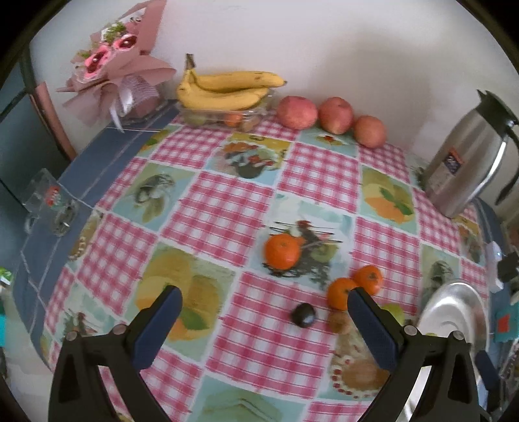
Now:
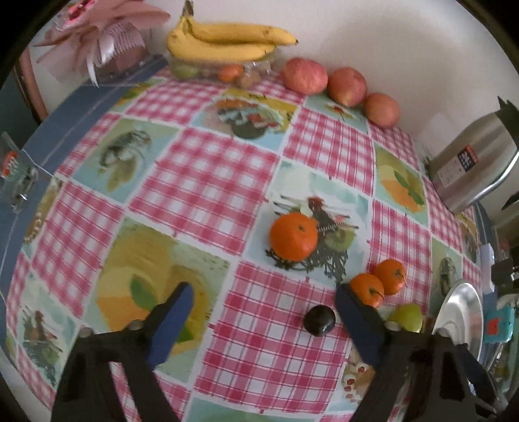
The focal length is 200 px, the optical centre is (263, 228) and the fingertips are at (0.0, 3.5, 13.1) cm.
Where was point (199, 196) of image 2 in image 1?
[212, 225]
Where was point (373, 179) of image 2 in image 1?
[358, 198]
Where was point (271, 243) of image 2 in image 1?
[266, 258]
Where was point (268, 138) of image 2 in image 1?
[265, 175]
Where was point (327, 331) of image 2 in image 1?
[311, 325]
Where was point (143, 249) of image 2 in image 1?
[172, 264]
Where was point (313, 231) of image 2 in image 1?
[293, 247]
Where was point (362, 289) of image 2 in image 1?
[338, 290]
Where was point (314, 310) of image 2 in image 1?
[298, 307]
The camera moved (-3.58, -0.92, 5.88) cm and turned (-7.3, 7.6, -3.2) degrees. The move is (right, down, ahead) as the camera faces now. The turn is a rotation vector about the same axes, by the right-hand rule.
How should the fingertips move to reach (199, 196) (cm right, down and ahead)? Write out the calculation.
Same point in image 1: (212, 225)
Lens distortion: too large to triangulate
Depth by eye ~ 18.2 cm
Right of the camera ~ -6.1 cm
Down from the camera ~ -3.1 cm
From the fingertips = (right, down, depth) - fingertips = (-6.1, -3.1, 18.2) - (0.0, 3.5, 13.1) = (-6.1, -6.6, 5.1) cm
Between the fingers? no
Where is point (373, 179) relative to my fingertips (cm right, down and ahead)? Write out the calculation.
Same point in image 1: (358, 198)
Lens distortion: too large to triangulate
Depth by eye ~ 23.1 cm
Right of the camera ~ 14.8 cm
Down from the camera ~ -6.6 cm
From the fingertips = (right, down, depth) - fingertips = (14.8, -6.6, 23.1) - (0.0, 3.5, 13.1) = (14.8, -10.1, 10.0) cm
Between the fingers? no
